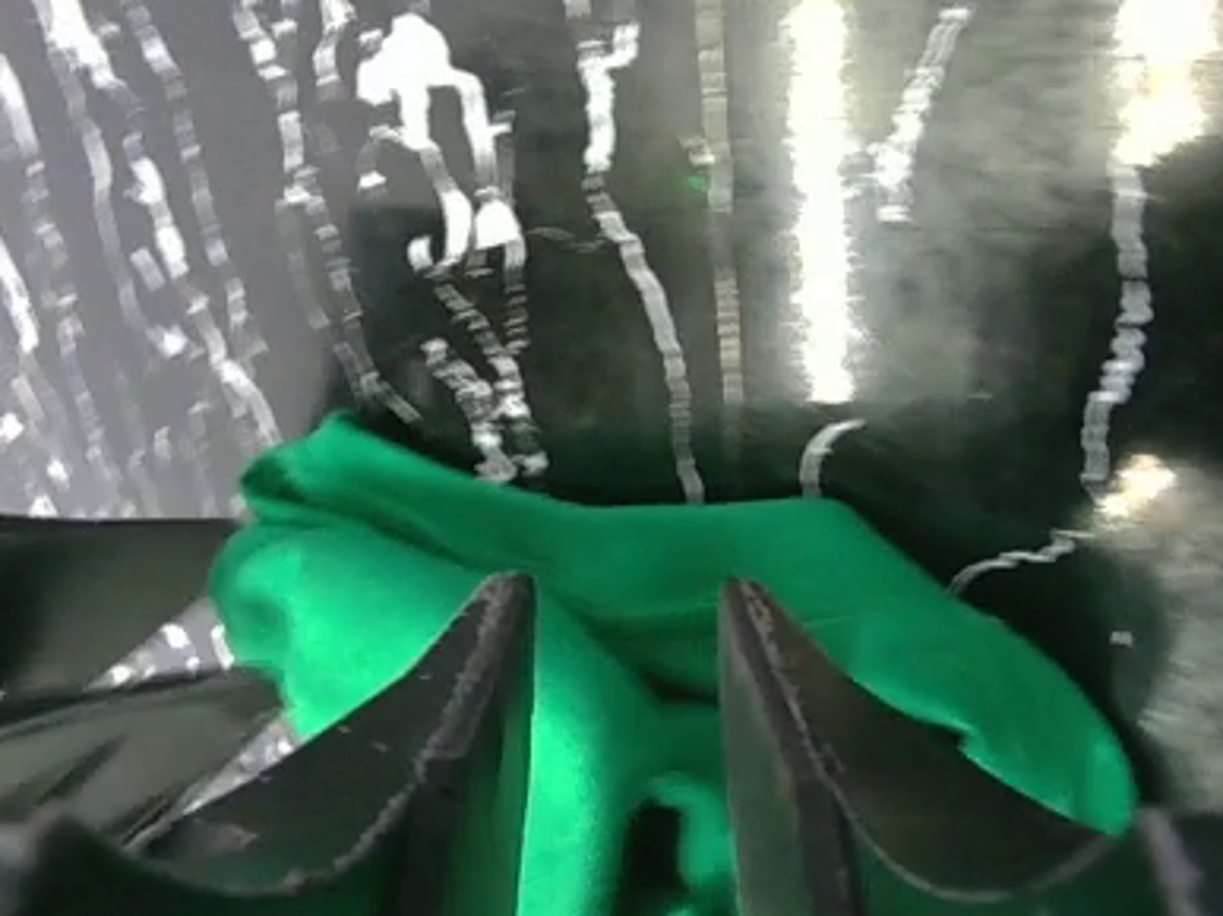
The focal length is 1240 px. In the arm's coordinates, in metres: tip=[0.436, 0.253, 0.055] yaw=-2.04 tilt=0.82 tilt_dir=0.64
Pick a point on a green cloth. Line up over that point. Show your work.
Green cloth: at (368, 541)
Spot straight below the gripper: (836, 464)
Gap right in the picture ≈ -0.091 m
Gap up in the picture ≈ -0.046 m
Picture right, in the arm's axes = (cos(yaw), sin(yaw)) = (cos(-2.04), sin(-2.04)) = (-0.452, -0.892)
Picture up, in the arm's axes = (-sin(yaw), cos(yaw)) = (0.892, -0.452)
Move = gap right * picture right + gap up * picture up = -0.091 * (-0.452, -0.892) + (-0.046) * (0.892, -0.452) = (0.000, 0.102) m
New position = tip + move = (0.436, 0.253) + (0.000, 0.102) = (0.436, 0.355) m
Distance to move = sqrt(0.000^2 + 0.102^2) = 0.102 m
Lined up to begin with (within 0.02 m)? 0.102 >= 0.02, so no
